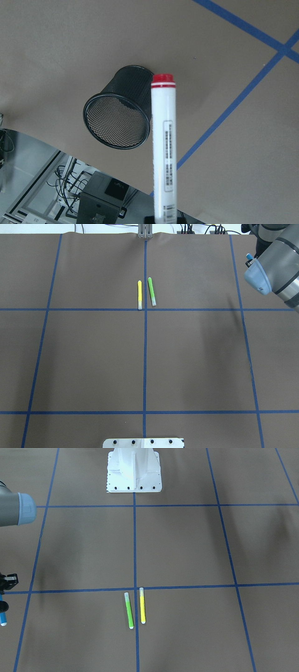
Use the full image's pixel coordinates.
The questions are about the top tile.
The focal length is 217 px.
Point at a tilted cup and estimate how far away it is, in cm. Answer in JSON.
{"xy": [119, 114], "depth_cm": 35.8}
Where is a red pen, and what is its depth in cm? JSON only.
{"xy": [164, 149], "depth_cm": 12.1}
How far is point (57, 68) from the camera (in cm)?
37.6
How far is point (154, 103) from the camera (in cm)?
12.2
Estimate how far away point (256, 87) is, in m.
0.31
